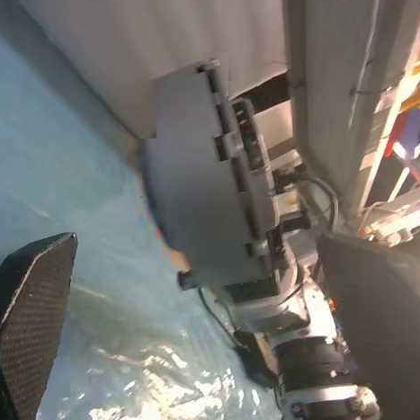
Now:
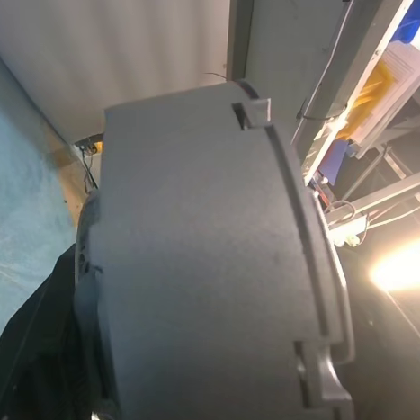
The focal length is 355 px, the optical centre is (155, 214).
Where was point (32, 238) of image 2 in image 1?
[120, 224]
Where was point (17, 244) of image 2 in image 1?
[108, 227]
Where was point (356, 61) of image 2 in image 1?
[402, 29]
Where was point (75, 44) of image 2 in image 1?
[141, 59]
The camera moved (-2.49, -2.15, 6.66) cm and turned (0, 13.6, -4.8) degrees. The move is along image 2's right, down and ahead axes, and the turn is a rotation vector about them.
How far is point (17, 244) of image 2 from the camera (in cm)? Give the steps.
Match in image 1: (108, 227)
Lens distortion: small
Without the rotation = (108, 227) rotated by (0, -13.6, 4.8) degrees = (17, 220)
Shift in y = 220 - 244 = -24 px
Pixels from centre = 220 - 214 = 6 px
Depth = (focal length * move down - pixels from centre * move ahead) / shift = (355 * (-2.15) - 6 * 6.66) / (-24) = (-763.25 - 39.96) / (-24) = -803.21 / (-24) = 33.5 cm
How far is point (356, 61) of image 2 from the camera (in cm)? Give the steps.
Match in image 1: (402, 29)
Lens distortion: too large to triangulate
Estimated depth ≈ 38.3 cm
